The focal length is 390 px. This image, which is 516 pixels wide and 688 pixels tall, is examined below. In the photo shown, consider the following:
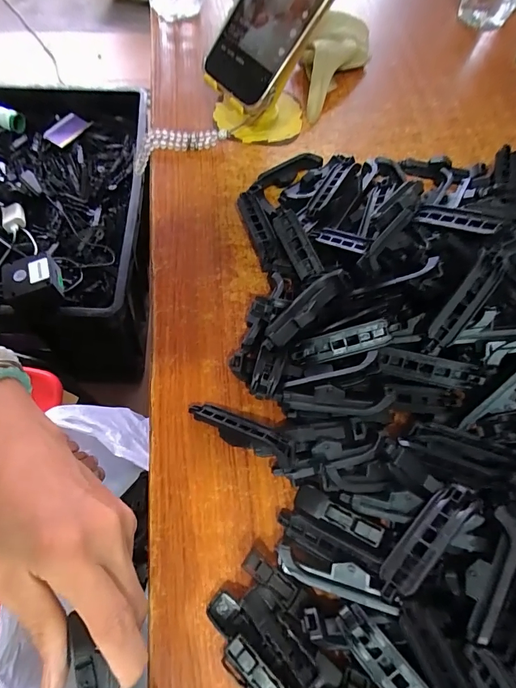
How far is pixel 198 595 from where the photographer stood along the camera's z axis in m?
0.222

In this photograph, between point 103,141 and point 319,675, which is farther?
point 103,141

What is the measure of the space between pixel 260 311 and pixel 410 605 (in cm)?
18.9

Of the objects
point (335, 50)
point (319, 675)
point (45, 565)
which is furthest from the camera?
point (335, 50)

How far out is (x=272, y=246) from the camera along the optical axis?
331 millimetres

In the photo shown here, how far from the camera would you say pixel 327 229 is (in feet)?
1.080

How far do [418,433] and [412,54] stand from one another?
474 millimetres

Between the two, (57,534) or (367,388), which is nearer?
(57,534)

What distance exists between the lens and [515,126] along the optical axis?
1.559 ft

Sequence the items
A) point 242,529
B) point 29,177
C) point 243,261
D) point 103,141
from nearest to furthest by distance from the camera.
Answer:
point 242,529 → point 243,261 → point 29,177 → point 103,141

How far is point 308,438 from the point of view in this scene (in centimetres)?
25.7

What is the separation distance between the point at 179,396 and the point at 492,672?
8.64 inches

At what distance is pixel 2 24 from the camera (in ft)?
4.945

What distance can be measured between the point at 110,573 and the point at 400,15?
27.16 inches

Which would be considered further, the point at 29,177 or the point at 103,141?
the point at 103,141

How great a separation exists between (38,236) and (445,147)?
678 millimetres

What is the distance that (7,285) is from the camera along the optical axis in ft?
1.809

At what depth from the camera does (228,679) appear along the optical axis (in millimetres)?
206

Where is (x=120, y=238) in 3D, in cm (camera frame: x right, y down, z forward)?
(-26.3, -19.6, 71.2)

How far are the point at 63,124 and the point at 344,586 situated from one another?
3.401 ft

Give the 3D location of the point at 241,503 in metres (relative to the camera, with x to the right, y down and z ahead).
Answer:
(-0.013, 0.103, 0.249)

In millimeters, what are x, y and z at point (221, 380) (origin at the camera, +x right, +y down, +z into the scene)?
(-29, 28, 285)

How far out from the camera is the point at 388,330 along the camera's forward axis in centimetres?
27.9
